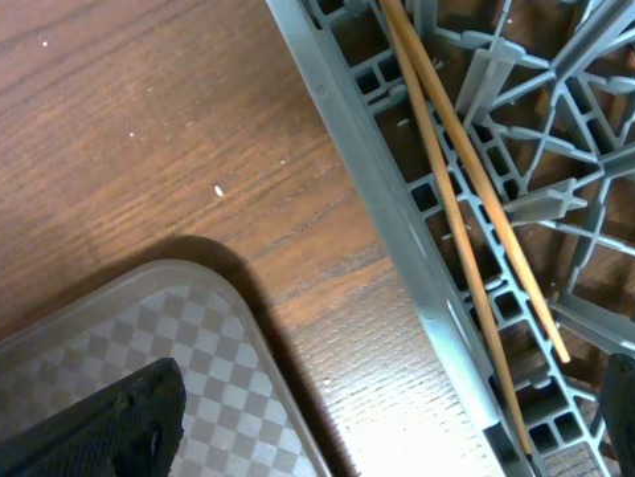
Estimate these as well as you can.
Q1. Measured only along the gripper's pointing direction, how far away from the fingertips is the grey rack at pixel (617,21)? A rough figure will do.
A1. ~10 centimetres.

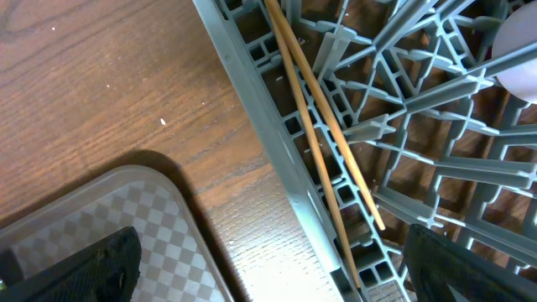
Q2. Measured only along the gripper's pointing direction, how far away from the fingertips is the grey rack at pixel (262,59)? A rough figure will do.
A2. ~15 centimetres.

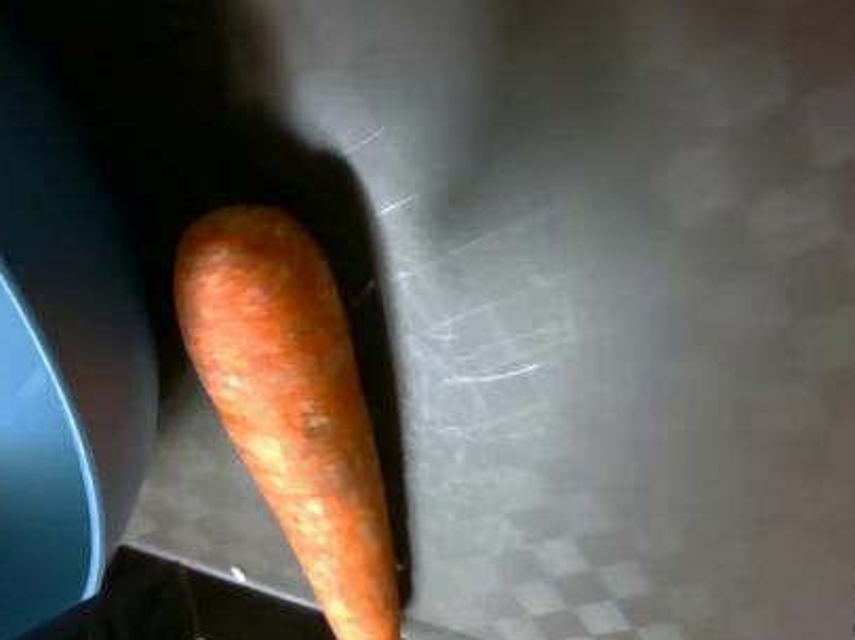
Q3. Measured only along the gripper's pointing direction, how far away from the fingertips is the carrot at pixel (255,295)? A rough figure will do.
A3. ~4 centimetres.

